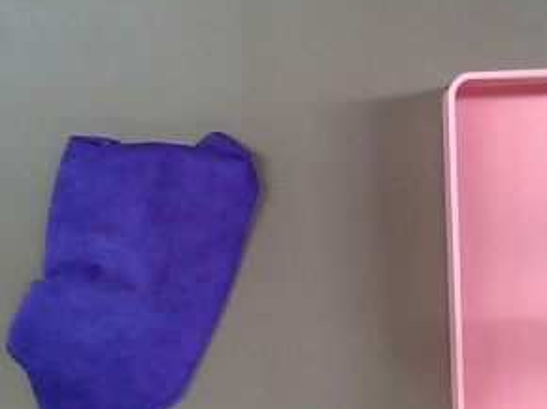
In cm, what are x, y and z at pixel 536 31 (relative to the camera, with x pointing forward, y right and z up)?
(54.6, 20.1, 13.3)

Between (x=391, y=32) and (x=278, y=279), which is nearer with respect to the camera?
(x=391, y=32)

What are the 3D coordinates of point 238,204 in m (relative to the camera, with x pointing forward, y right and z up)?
(0.578, -0.026, -0.001)

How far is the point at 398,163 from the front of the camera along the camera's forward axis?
0.57 meters

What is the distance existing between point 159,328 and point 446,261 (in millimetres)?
241

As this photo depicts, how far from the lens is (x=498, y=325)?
1.915ft

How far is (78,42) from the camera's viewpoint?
0.58 m

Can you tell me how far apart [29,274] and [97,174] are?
10.7 cm

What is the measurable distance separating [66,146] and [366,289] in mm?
262

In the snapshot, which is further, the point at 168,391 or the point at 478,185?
the point at 168,391

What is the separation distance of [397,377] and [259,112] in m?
0.25

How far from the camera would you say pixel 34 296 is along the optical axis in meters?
0.61

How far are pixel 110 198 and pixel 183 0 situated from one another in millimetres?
160

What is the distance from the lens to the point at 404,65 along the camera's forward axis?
1.839 ft

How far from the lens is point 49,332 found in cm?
62.0

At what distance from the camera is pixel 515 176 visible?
563mm

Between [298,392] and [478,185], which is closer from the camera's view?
[478,185]

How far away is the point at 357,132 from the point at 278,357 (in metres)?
0.20

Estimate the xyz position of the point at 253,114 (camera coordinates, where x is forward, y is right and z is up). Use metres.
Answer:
(0.579, -0.014, 0.069)

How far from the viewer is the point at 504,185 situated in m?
0.56

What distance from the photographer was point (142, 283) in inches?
23.38
